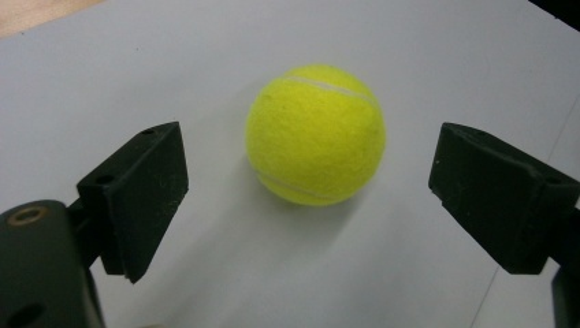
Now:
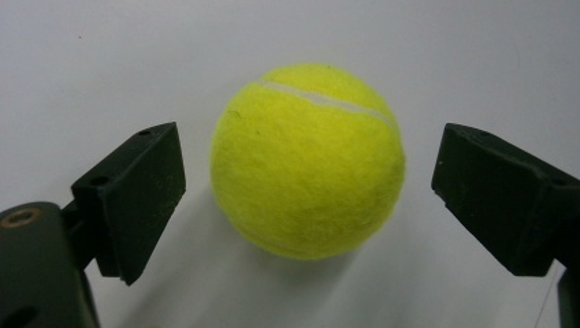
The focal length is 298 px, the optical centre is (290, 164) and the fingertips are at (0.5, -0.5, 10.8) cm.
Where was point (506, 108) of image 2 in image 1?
[480, 107]
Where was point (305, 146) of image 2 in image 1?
[316, 114]
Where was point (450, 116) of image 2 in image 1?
[433, 113]
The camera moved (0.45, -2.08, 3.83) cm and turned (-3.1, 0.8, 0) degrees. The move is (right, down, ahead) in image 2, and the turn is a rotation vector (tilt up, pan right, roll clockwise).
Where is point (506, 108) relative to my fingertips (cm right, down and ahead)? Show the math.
Same point in image 1: (480, 107)
Lens distortion: small
Corrected for the turn = (480, 107) rotated by (3.1, -0.8, 0) degrees = (476, 91)
Parallax in x = 476 − 506 = -30 px
Pixels from centre = 476 − 290 = 186 px
Depth = (focal length × move right − pixels from centre × move ahead) / parallax = (298 × 0.45 − 186 × 3.83) / (-30) = (134.1 − 712.38) / (-30) = -578.28 / (-30) = 19.3 cm
Right of the camera ≈ 14.2 cm
Down from the camera ≈ -3.6 cm
From the fingertips = (right, down, depth) − fingertips = (14.2, -3.6, 19.3) − (0.5, -0.5, 10.8) = (13.7, -3.1, 8.5) cm
Would closing now pinch that exact spot? no
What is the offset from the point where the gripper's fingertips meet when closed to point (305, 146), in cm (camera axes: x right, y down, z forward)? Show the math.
Same point in image 1: (316, 114)
Lens distortion: small
Corrected for the turn = (316, 114) rotated by (3.1, -0.8, 0) degrees = (312, 97)
Parallax in y = 97 − 146 = -49 px
Pixels from centre = 97 − 164 = -67 px
Depth = (focal length × move down − pixels from centre × move ahead) / parallax = (298 × (-2.08) − (-67) × 3.83) / (-49) = (-619.84 − (-256.61)) / (-49) = -363.23 / (-49) = 7.4 cm
Right of the camera = (x − centre x) × depth / focal length = (305 − 290) × 7.4 / 298 = 0.4 cm
Down from the camera = (y − centre y) × depth / focal length = (146 − 164) × 7.4 / 298 = -0.4 cm
From the fingertips = (right, down, depth) − fingertips = (0.4, -0.4, 7.4) − (0.5, -0.5, 10.8) = (-0.1, 0.1, -3.4) cm
Would closing now pinch that exact spot? maybe
